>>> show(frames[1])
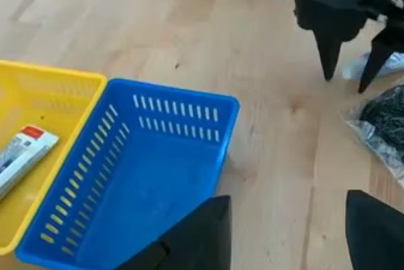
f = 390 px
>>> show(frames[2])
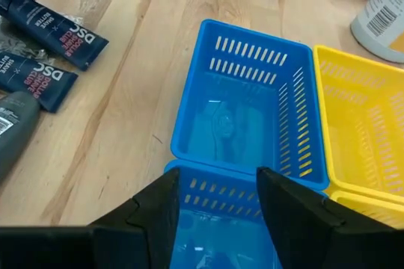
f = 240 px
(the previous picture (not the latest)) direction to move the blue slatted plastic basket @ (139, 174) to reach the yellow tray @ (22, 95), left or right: left
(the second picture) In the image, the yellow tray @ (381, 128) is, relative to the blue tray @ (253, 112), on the right.
